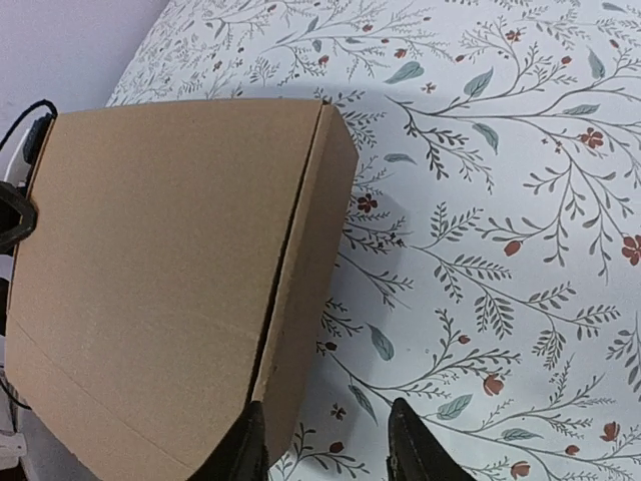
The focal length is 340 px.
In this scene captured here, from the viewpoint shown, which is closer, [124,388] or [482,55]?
[124,388]

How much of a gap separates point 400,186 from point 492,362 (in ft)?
0.416

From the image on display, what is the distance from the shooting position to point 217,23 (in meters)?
0.435

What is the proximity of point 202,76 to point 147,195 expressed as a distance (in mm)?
310

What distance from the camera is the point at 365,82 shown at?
0.263 meters

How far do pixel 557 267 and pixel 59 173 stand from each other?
1.123ft

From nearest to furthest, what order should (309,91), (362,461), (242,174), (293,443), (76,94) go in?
1. (242,174)
2. (362,461)
3. (293,443)
4. (309,91)
5. (76,94)

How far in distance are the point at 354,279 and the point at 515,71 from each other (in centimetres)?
19.2

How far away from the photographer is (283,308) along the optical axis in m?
0.134

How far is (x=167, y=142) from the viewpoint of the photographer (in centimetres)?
16.8

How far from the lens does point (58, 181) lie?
0.201 meters

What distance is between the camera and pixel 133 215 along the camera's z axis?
16.6cm

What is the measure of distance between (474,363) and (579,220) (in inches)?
4.12

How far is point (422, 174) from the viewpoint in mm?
219

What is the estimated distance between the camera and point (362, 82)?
0.870 ft

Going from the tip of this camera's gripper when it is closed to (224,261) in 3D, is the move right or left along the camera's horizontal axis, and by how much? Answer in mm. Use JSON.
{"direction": "left", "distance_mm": 43}

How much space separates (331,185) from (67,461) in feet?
2.048

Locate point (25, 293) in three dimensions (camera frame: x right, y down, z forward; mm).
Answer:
(-234, 43, 197)

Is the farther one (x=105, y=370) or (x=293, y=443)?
(x=293, y=443)

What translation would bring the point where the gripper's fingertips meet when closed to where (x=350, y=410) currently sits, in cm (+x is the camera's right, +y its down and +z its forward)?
(1.7, 5.8, 10.8)

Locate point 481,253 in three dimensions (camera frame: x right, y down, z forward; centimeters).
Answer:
(9.5, 0.9, 18.8)

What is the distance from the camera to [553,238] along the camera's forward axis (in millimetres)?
168

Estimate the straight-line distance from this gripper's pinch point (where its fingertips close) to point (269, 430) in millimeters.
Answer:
65

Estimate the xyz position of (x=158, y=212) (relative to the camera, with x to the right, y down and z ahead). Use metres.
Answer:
(-0.083, -0.013, 0.160)

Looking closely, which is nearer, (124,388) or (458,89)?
(124,388)

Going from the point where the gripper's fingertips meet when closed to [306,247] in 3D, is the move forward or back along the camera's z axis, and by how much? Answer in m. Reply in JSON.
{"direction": "forward", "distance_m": 0.049}

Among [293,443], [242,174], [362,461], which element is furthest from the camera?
[293,443]
